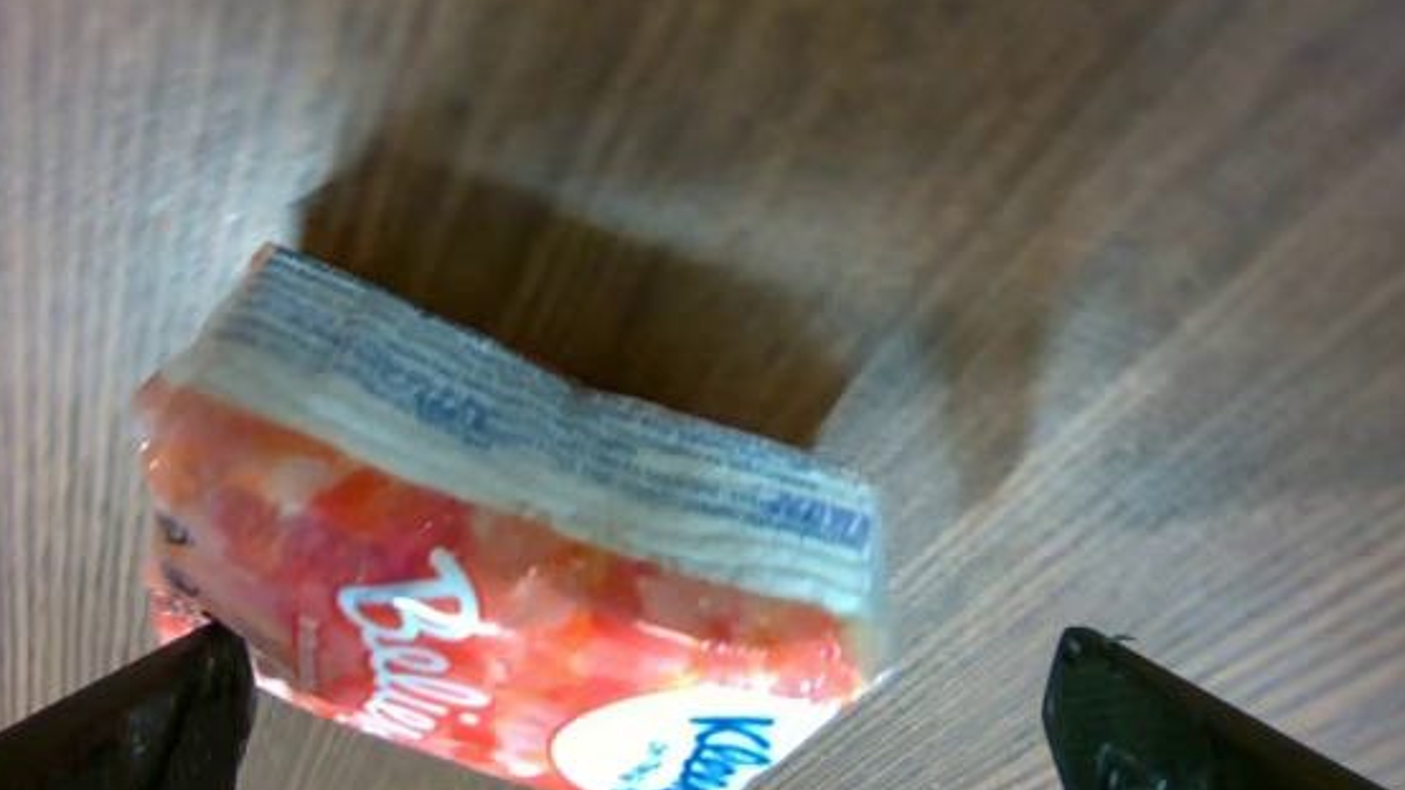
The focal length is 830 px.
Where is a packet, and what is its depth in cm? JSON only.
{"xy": [537, 575], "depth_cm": 7.4}
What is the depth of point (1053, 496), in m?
0.102
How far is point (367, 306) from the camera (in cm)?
8.3
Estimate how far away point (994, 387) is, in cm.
9.4
